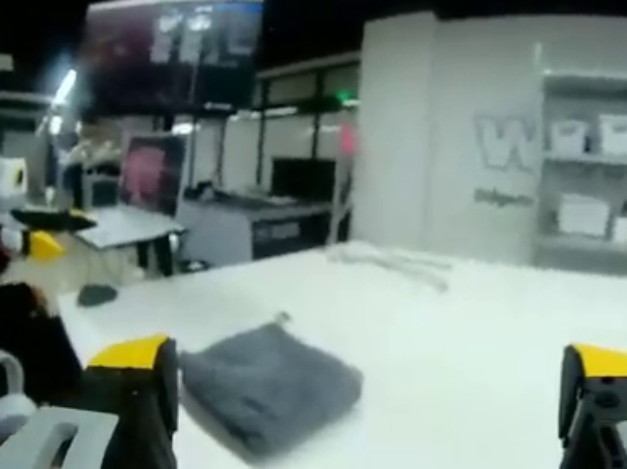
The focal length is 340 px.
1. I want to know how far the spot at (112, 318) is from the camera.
Somewhere near 22.9 inches.
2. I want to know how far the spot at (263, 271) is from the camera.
Somewhere near 39.5 inches.
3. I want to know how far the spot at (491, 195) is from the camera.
Somewhere near 114.0 inches.
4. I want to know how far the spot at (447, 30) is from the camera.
Somewhere near 112.8 inches.
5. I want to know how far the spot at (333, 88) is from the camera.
Somewhere near 171.3 inches.
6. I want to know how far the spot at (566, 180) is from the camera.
Somewhere near 96.3 inches.
